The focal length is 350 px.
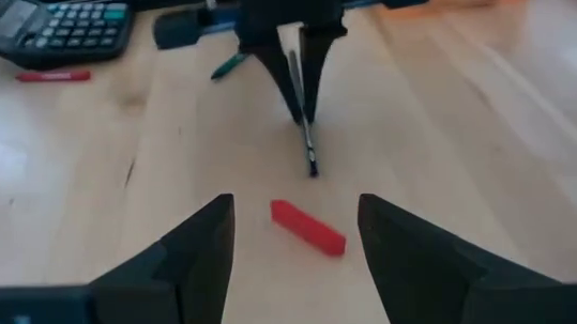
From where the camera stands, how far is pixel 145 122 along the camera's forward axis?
0.296 m

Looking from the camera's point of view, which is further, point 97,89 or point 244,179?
point 97,89

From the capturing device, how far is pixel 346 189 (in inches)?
9.35

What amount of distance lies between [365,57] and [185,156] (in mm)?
196

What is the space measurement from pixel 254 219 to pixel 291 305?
5.9 centimetres

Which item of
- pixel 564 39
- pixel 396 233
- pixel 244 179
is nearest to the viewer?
pixel 396 233

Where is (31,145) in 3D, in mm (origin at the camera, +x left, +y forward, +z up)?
(221, 286, 14)

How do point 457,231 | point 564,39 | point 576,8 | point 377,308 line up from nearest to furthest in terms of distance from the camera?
point 377,308
point 457,231
point 564,39
point 576,8

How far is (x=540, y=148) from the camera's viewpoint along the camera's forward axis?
0.252m

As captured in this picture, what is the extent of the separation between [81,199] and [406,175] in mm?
231

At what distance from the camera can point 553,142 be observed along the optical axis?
0.254 m

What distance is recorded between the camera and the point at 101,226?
0.229m

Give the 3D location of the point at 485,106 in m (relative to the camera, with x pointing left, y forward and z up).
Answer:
(-0.157, 0.283, 0.045)

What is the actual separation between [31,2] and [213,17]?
0.324 metres

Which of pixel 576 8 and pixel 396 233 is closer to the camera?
pixel 396 233

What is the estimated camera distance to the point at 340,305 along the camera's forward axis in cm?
18.9

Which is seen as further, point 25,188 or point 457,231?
point 25,188

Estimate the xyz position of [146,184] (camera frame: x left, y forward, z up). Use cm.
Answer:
(10.4, 25.0, -1.6)

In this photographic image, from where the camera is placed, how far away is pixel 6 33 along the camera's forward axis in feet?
1.146

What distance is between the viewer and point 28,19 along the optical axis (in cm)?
37.6

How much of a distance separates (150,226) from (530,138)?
0.275m

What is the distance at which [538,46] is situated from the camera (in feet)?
1.089

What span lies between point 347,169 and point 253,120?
90 mm
